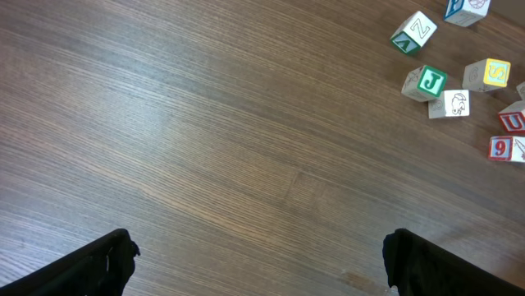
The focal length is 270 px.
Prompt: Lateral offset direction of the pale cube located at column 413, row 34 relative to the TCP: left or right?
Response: Right.

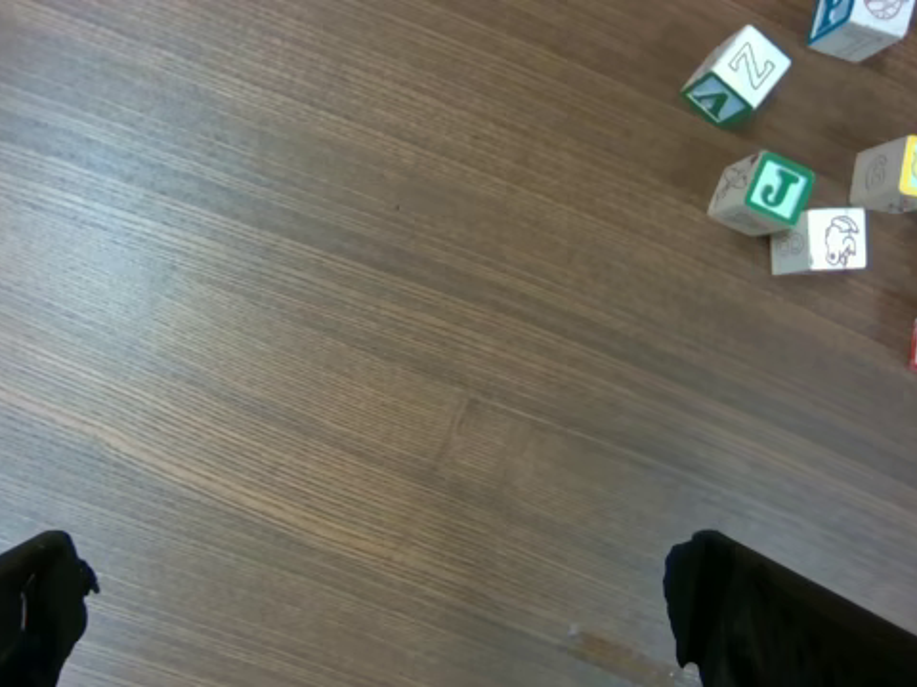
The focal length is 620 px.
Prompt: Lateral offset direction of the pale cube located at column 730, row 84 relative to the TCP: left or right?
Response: Right.

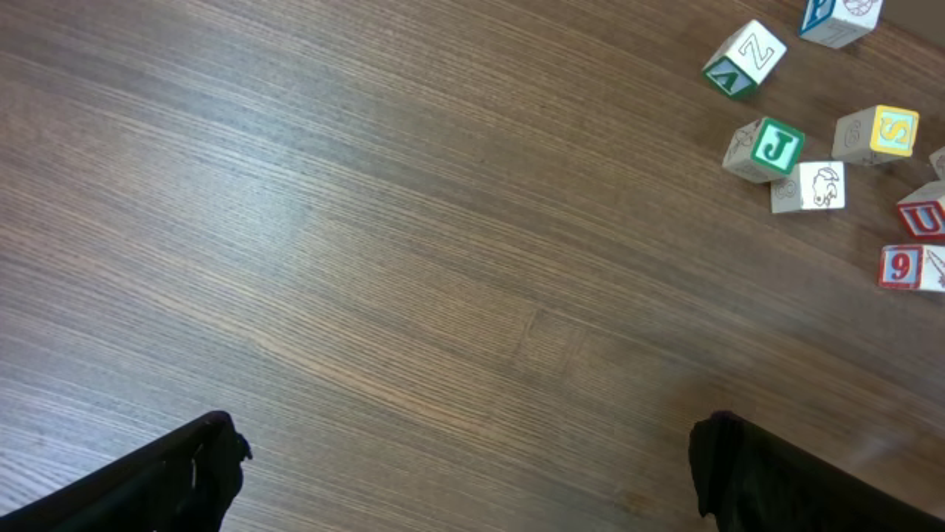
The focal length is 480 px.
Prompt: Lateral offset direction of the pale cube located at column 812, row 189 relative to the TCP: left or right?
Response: Right.

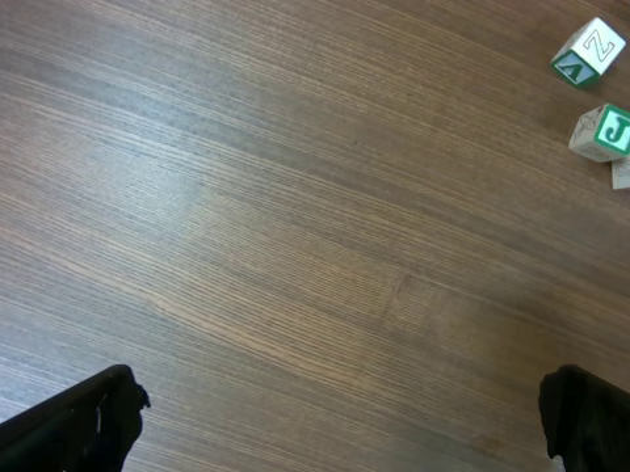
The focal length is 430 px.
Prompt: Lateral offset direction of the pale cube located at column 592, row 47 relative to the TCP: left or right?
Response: Right.

